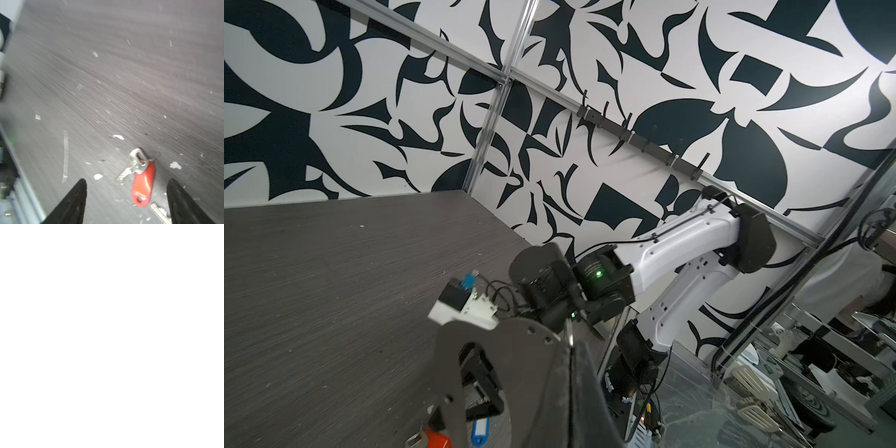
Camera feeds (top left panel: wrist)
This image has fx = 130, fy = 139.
end effector advance needed to reach the red-tagged key at [144, 184] (centimeters) = 3.0
the red-tagged key at [144, 184] left-right offset from the gripper axis (centimeters) = right: 2.0
